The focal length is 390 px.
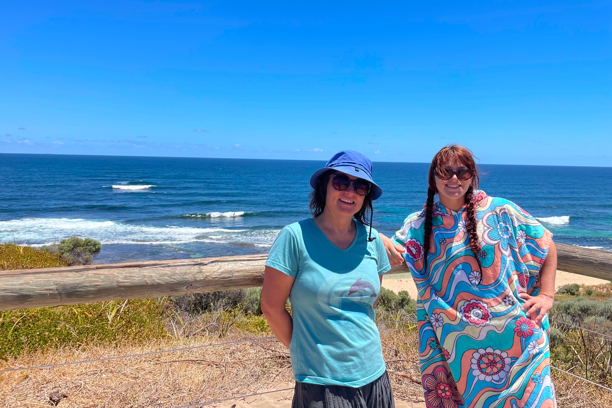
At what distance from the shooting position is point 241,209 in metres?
36.0

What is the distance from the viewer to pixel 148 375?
287 centimetres

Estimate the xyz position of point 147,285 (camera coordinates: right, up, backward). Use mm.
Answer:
(-859, -443, -2090)

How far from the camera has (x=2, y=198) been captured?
3688cm

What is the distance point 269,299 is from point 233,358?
183cm

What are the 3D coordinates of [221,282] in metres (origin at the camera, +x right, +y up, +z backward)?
(-0.49, -0.45, -2.21)

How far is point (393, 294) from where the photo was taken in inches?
323

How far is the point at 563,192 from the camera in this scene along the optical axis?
202 feet

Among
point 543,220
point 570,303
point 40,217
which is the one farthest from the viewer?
point 543,220

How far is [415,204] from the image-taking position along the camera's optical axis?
44844 millimetres

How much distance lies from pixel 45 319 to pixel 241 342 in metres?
2.18

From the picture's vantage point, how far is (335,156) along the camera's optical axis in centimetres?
187

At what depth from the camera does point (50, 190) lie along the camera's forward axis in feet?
144

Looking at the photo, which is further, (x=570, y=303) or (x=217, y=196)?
(x=217, y=196)

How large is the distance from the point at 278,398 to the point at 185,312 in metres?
3.30

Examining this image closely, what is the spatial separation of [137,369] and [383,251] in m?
2.22

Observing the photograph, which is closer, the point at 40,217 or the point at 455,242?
the point at 455,242

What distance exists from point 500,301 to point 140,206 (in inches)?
1385

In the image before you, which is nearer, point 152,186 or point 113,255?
point 113,255

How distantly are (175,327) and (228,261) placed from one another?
8.55ft

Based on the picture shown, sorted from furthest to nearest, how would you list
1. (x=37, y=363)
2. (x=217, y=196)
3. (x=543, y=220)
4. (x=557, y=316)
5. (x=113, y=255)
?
(x=217, y=196), (x=543, y=220), (x=113, y=255), (x=557, y=316), (x=37, y=363)

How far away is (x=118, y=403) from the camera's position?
2547 mm

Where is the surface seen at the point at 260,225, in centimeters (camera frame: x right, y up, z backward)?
(-328, -158, -2800)
